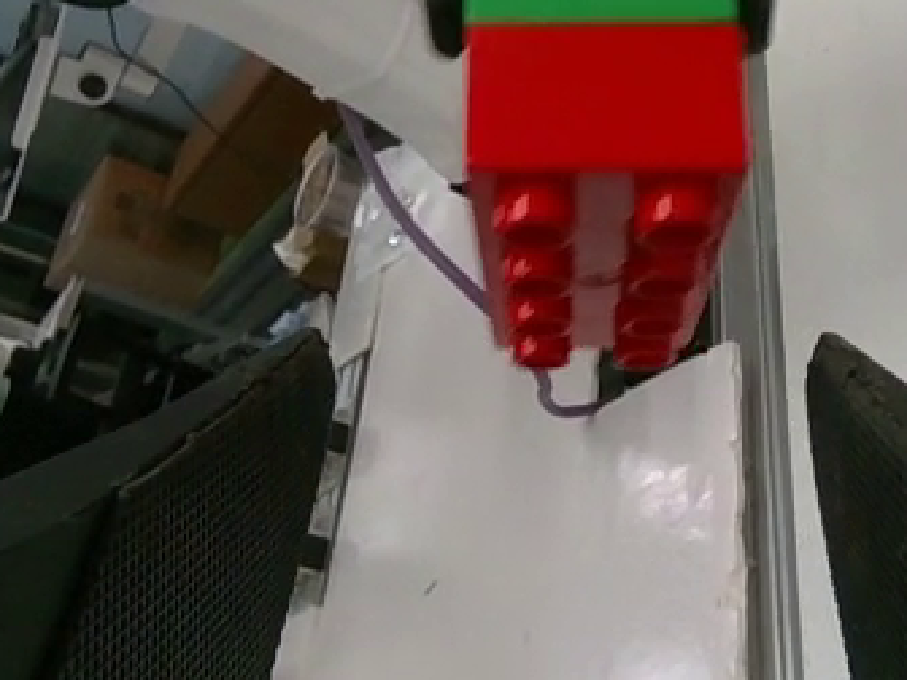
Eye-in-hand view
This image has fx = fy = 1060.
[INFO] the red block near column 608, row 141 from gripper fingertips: 43 millimetres
